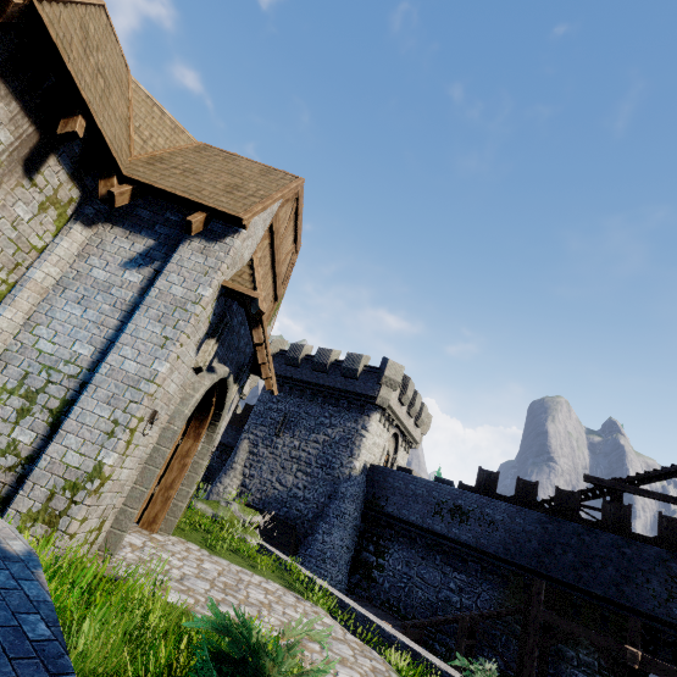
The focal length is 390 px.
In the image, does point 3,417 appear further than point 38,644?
Yes

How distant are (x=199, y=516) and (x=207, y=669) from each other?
1225 centimetres

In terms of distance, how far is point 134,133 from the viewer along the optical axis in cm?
825

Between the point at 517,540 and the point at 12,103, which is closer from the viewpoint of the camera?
the point at 12,103

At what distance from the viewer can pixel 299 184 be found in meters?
9.76

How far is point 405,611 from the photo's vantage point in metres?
21.8

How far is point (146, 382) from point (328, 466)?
2136 centimetres

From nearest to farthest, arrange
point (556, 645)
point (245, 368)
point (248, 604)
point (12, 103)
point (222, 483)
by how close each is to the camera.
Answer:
point (12, 103) < point (248, 604) < point (245, 368) < point (556, 645) < point (222, 483)

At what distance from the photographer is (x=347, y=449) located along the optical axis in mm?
26041

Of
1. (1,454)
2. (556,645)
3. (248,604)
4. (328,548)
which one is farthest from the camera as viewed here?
(328,548)

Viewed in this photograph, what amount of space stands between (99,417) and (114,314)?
1.84 m

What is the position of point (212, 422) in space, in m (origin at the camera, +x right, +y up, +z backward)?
(-3.38, -2.24, -10.45)

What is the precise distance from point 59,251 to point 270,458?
23333 millimetres

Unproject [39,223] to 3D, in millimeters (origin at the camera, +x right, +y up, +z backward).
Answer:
(-5113, 1962, -6368)

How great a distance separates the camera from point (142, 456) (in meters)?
6.75

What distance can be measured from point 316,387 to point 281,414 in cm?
340

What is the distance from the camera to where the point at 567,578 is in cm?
1876

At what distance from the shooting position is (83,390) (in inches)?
242

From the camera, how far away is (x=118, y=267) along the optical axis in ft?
22.8

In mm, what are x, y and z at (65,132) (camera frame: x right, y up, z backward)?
(-4077, 3073, -5498)

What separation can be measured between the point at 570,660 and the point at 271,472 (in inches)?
703

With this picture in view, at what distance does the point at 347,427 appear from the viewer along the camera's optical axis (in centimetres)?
2679
